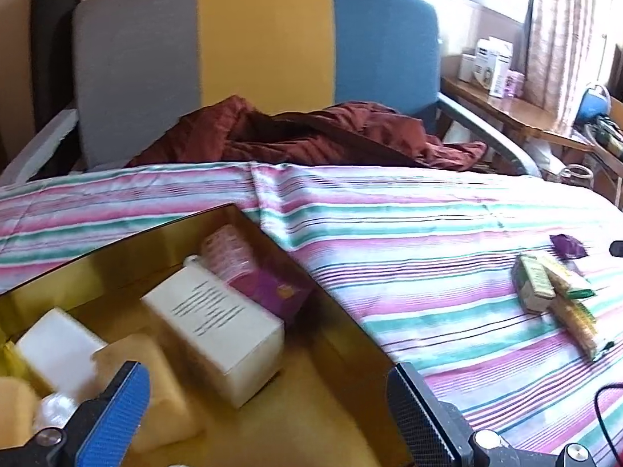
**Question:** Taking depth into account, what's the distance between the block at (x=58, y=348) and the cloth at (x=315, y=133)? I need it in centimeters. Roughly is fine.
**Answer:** 54

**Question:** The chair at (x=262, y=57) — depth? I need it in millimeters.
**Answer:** 850

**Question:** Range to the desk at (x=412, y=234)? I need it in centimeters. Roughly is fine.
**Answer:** 40

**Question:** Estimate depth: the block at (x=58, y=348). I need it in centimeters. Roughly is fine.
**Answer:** 25

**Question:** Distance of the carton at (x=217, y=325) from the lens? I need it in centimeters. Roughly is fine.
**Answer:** 23

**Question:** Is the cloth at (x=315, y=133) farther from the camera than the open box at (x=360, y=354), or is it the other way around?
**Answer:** cloth

